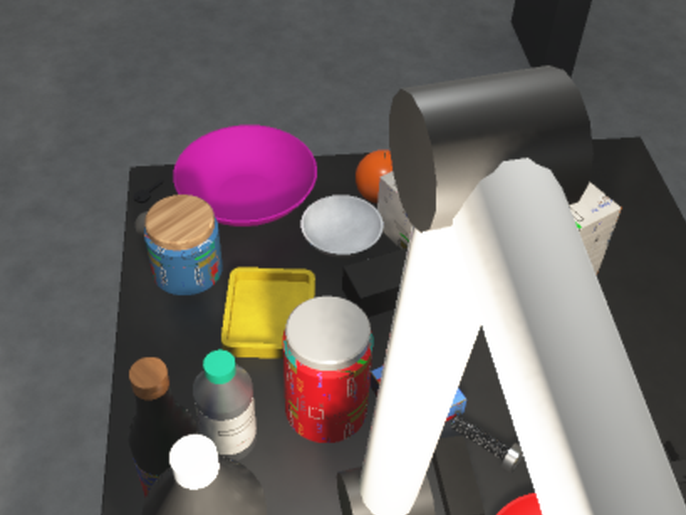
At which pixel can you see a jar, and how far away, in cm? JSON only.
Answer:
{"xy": [183, 245], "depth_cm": 97.0}

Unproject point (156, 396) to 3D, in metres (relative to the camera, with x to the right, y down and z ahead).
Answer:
(-0.150, 0.112, 0.689)

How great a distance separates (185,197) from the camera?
3.328 feet

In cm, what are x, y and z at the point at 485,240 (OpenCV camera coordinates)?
(5.3, -0.6, 32.3)

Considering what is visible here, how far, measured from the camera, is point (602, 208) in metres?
0.914

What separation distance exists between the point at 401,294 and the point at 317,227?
2.218 ft

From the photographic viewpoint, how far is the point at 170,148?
232.5cm

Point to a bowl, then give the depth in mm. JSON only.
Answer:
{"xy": [247, 173], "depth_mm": 1178}

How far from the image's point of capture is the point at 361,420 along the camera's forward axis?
90.7 centimetres

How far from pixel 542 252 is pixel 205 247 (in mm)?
713

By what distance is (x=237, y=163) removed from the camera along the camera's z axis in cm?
118.4

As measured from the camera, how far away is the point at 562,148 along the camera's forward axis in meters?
0.332

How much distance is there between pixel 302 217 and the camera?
109.1cm

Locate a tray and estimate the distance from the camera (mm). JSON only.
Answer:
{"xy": [262, 309], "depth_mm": 1022}

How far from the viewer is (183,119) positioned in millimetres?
2408

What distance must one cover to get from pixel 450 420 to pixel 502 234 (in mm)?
644
